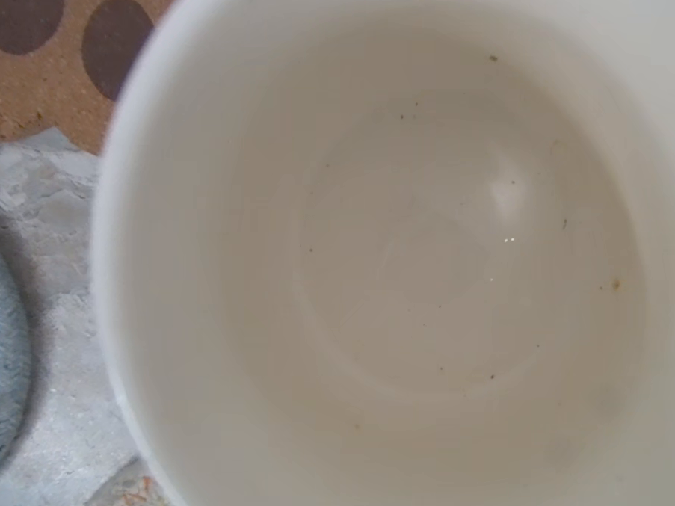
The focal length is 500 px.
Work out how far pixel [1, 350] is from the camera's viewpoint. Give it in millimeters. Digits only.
171
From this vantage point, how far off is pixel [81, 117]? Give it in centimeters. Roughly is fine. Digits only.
16
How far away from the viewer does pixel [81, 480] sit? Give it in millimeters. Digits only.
173
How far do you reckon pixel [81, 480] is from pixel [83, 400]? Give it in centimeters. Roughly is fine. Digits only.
2
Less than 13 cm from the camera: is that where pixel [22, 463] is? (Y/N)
N
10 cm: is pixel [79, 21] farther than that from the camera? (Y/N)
Y
